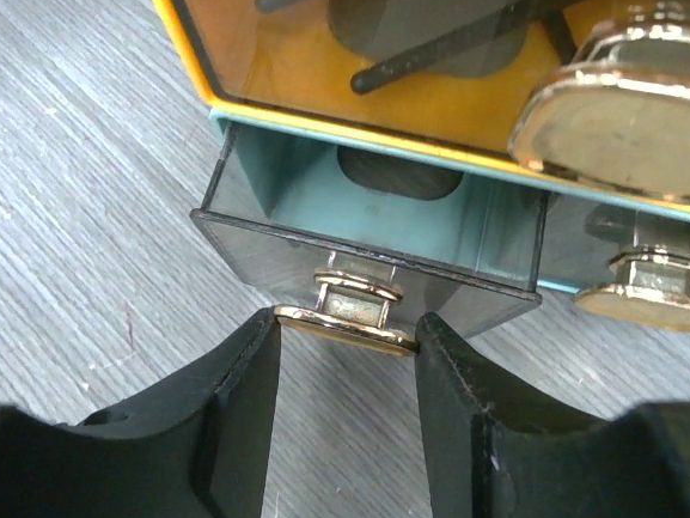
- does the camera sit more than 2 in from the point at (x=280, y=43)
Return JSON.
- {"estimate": true}
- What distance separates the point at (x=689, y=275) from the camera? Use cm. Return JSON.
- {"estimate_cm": 13}
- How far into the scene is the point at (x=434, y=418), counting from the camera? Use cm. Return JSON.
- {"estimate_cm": 11}
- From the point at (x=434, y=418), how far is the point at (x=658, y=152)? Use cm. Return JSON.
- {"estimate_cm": 7}
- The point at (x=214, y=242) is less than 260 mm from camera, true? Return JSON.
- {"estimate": true}
